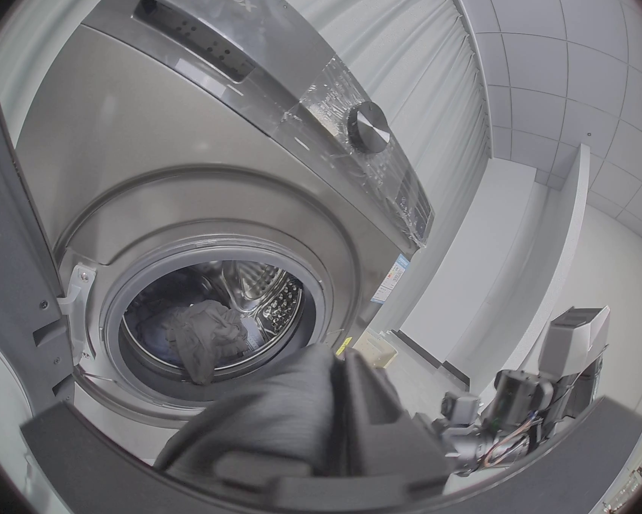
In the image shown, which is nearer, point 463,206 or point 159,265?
point 159,265

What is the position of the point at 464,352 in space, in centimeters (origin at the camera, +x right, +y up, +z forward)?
(170.3, -116.7, 188.2)

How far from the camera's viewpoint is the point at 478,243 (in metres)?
1.980

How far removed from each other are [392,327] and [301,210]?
2.320m

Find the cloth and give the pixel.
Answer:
(270, 418)

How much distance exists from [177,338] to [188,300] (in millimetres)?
187

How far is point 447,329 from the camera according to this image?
1.976 meters

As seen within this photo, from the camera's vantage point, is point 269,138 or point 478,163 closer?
point 269,138

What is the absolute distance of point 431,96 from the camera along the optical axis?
0.928 m

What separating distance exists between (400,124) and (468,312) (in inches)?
83.65

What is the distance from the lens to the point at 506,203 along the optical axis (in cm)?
182.6

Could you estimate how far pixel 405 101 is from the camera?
839 millimetres

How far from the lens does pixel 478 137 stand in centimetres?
159.1

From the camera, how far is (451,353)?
6.439ft

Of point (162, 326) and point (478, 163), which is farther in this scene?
point (478, 163)

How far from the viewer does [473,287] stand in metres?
1.912

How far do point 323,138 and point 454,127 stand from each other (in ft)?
5.881

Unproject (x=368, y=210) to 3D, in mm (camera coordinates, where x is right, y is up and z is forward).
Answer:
(66, 64, 262)
